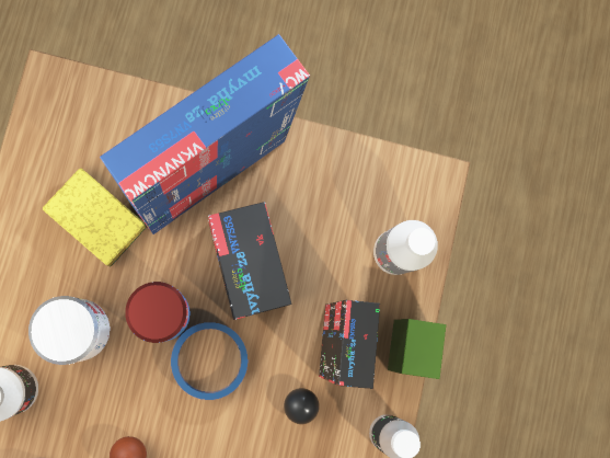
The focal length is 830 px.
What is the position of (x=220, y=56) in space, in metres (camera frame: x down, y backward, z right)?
(-0.411, -1.973, -0.201)

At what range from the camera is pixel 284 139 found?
40.68 inches

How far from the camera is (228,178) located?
1011mm

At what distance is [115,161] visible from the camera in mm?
747

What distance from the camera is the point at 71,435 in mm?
982

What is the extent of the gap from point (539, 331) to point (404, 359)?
111.8 cm

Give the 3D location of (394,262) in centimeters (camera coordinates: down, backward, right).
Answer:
(3.9, -96.2, 10.4)

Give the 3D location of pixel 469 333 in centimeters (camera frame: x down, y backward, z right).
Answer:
(24.7, -195.9, 38.7)

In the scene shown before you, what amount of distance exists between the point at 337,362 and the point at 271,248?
0.531 ft

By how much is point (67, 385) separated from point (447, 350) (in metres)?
1.146

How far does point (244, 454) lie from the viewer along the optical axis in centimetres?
100.2

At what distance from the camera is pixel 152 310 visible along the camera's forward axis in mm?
890

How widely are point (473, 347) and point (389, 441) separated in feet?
3.492

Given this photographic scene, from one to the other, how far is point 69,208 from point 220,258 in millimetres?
193

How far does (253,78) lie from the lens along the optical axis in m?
0.771

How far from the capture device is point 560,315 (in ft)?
6.525

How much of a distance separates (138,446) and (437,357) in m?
0.361

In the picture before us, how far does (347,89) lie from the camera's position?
199.8cm
